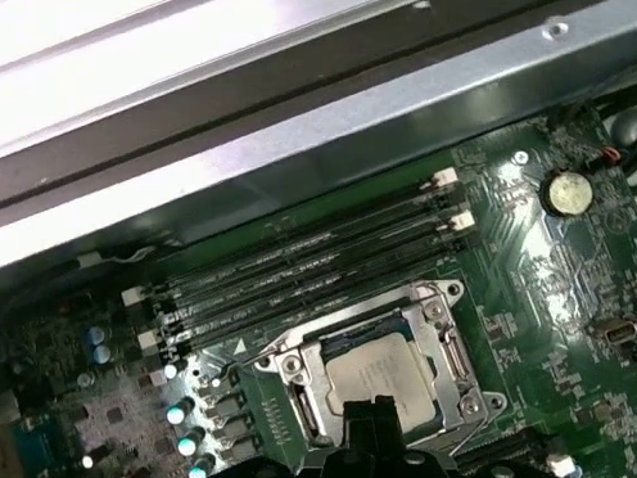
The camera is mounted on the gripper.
the point at (7, 442) distance to camera:
22.8 centimetres
farther from lens, the point at (502, 181) or the point at (419, 129):
the point at (502, 181)
dist the point at (600, 183) to the point at (7, 442):
29.2 centimetres
shallower of the point at (540, 446) and the point at (364, 34):
the point at (364, 34)
farther from lens, the point at (103, 79) or the point at (600, 183):
the point at (103, 79)
